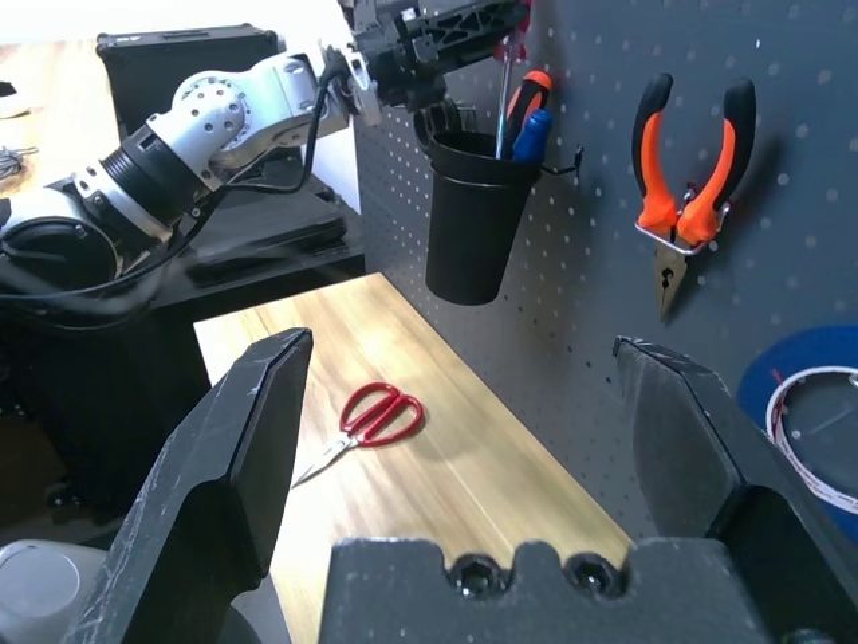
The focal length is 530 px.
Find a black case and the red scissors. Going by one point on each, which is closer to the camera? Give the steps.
Black case: pixel (148, 66), depth ≈ 134.8 cm
Red scissors: pixel (362, 430), depth ≈ 58.0 cm
Comparison: 58.0 < 134.8
Closer to the camera: red scissors
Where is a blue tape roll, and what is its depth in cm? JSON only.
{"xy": [821, 348], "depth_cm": 27.1}
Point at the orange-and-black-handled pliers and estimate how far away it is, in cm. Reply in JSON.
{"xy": [684, 227], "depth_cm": 30.0}
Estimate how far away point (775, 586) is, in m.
0.074
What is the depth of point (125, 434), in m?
1.034
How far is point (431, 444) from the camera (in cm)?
56.5
